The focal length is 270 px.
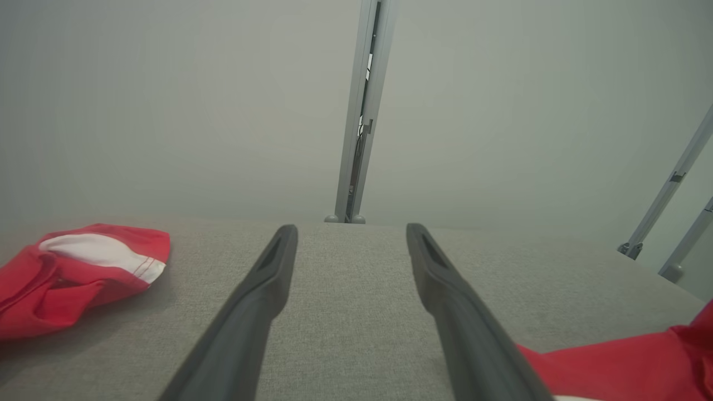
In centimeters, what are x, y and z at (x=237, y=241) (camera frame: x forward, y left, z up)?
(35.5, 15.8, -4.2)

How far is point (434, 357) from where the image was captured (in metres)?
0.23

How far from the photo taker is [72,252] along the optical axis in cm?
20.4

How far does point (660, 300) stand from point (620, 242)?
723 mm

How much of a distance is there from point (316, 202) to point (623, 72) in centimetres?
85.4

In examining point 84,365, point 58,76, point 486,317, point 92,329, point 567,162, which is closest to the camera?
point 486,317

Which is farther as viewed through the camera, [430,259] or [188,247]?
[188,247]

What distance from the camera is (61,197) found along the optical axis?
609mm

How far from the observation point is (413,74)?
624mm

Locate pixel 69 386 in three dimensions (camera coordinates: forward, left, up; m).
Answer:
(0.168, 0.194, -0.119)

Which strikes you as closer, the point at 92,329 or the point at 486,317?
the point at 486,317

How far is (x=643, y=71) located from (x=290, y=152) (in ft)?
3.04

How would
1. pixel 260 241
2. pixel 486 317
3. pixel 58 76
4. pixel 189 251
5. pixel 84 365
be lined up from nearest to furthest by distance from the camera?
pixel 486 317, pixel 84 365, pixel 189 251, pixel 260 241, pixel 58 76

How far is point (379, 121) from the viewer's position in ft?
2.17

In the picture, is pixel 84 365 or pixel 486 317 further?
pixel 84 365

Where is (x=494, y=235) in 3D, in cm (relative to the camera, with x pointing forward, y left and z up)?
(50.0, -24.6, -4.7)

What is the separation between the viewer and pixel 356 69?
0.60 metres

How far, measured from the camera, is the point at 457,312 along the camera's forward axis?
0.07 meters

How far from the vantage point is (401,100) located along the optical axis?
64.6 cm

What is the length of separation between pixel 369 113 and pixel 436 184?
26.3 centimetres

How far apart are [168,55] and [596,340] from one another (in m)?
0.80

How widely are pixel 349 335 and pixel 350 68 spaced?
54.5cm

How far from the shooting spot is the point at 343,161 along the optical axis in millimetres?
684
